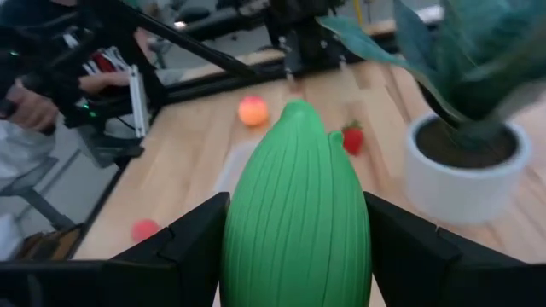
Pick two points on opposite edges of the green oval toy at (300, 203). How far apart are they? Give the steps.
True size ≈ 4.1 cm
Edge pixels: (231, 203), (364, 203)
Size in the image = 364 - 231 = 133 px
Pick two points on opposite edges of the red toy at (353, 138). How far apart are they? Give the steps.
True size ≈ 4.4 cm
Edge pixels: (352, 123), (355, 155)
Size in the image = sqrt((355 - 352)^2 + (155 - 123)^2) = 32 px
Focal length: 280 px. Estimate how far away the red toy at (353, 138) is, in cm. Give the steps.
Depth = focal length * true size / size in the image = 280 * 4.4 / 32 = 38.5 cm
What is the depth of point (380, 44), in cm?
55.2
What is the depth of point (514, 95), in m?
0.165
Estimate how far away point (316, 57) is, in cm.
55.5
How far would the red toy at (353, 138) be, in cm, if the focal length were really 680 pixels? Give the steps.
Depth = focal length * true size / size in the image = 680 * 4.4 / 32 = 93.5 cm
